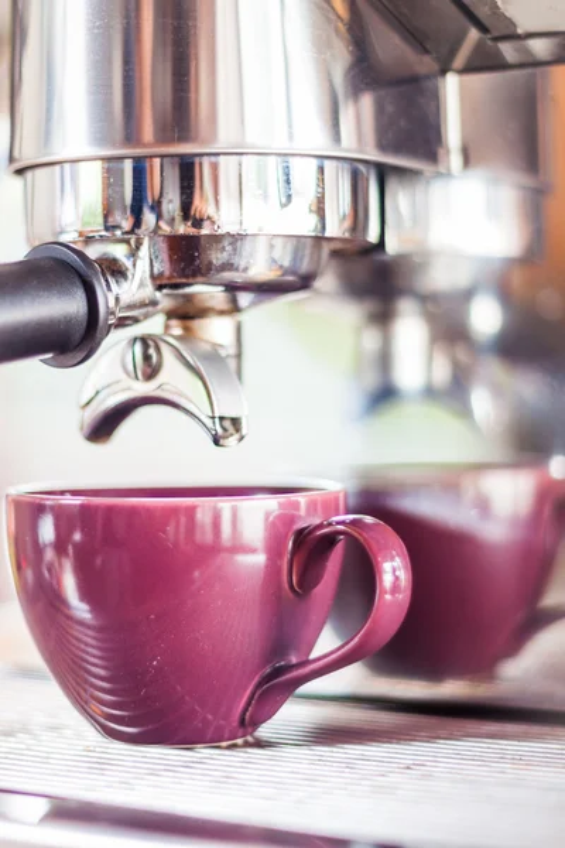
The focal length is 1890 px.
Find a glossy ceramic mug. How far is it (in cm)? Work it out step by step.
Position in the image: (194, 601)
Endpoints: (21, 604), (408, 595)
Size in the image = sqrt((408 - 21)^2 + (604 - 595)^2) = 387 px
True size ≈ 10.1 cm
Depth = focal length * true size / size in the image = 1890 * 10.1 / 387 = 49.3 cm
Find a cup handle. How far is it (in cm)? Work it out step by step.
Position in the image: (311, 575)
Endpoints: (252, 728), (384, 525)
Size in the image = sqrt((384 - 252)^2 + (728 - 525)^2) = 242 px
True size ≈ 6.3 cm
Depth = focal length * true size / size in the image = 1890 * 6.3 / 242 = 49.2 cm
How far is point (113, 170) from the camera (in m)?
0.488
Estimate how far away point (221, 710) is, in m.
0.496
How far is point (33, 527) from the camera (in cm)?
50.3
